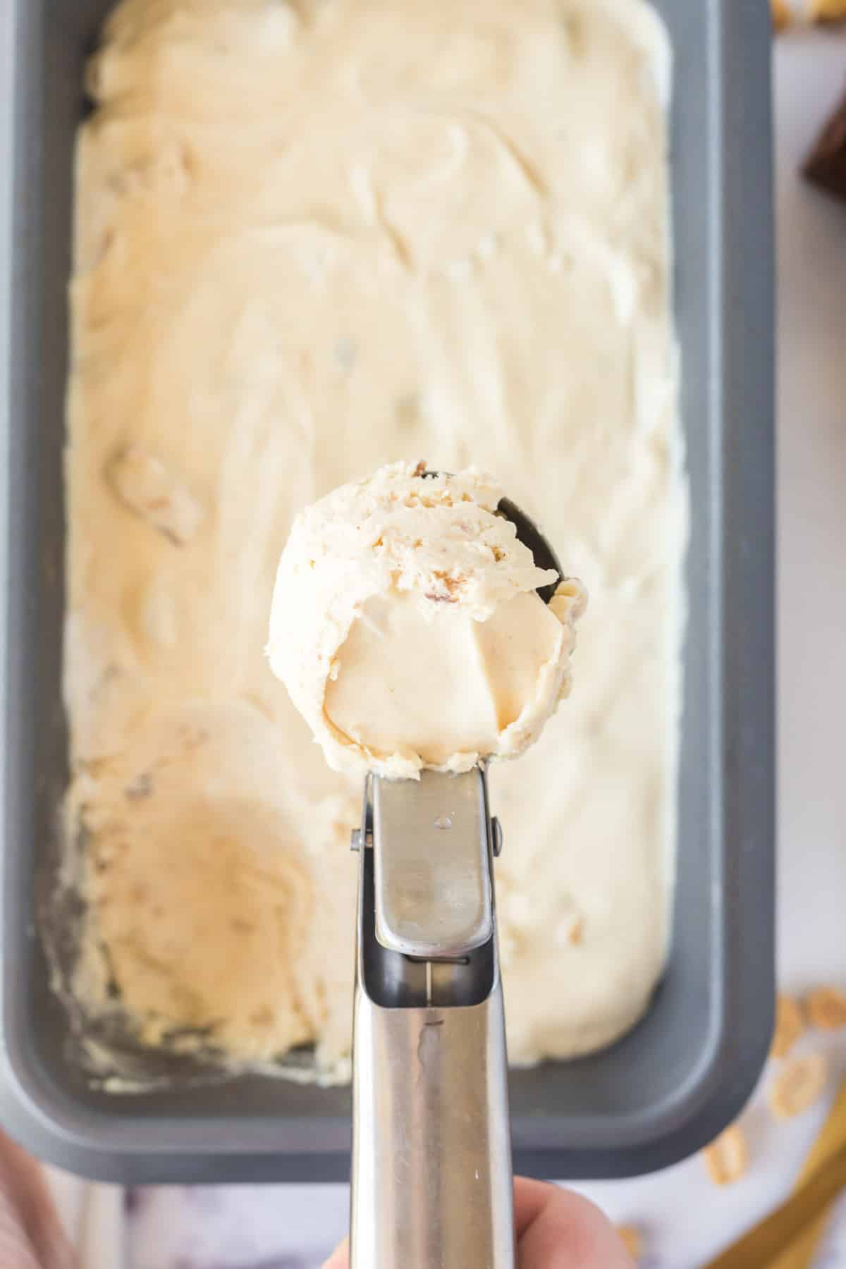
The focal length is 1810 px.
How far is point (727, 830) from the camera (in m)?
0.437
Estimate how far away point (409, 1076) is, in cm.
31.8
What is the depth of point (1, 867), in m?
0.431
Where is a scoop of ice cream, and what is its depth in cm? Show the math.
Pixel: (417, 626)
Opposite edges: (328, 494), (509, 755)
Span in the image = √((509 - 328)² + (755 - 494)²) = 318 px
Physical span ≈ 5.8 cm
Depth = focal length × physical span / span in the image = 1810 × 5.8 / 318 = 33.0 cm
